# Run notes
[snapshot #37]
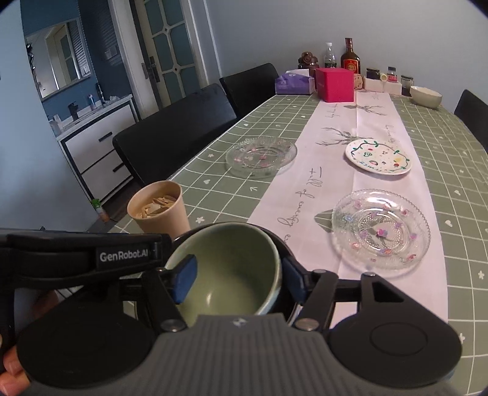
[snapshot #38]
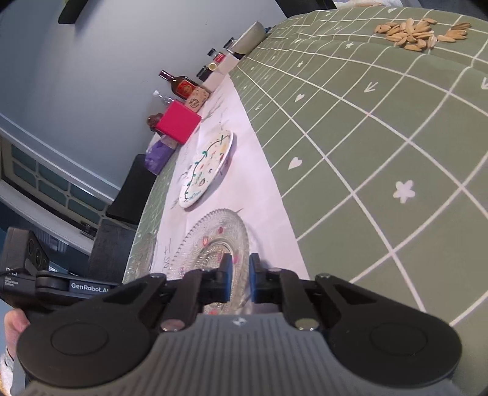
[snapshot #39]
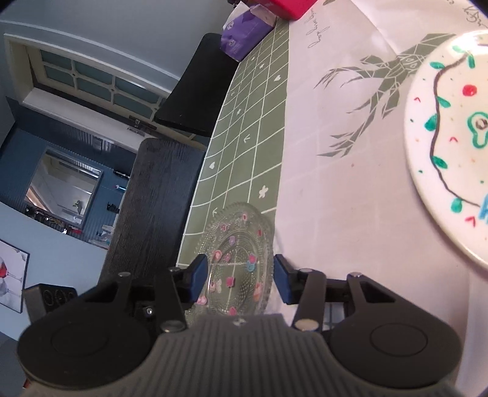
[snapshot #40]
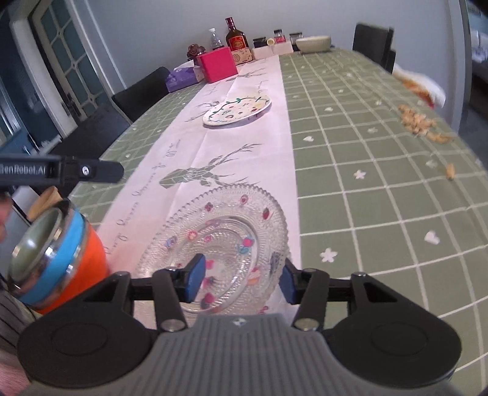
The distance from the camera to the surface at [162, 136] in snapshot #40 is 0.50 m.
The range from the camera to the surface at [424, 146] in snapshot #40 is 0.22 m.
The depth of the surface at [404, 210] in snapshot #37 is 0.28 m.
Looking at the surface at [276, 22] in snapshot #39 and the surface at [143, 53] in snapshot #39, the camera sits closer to the surface at [276, 22] in snapshot #39.
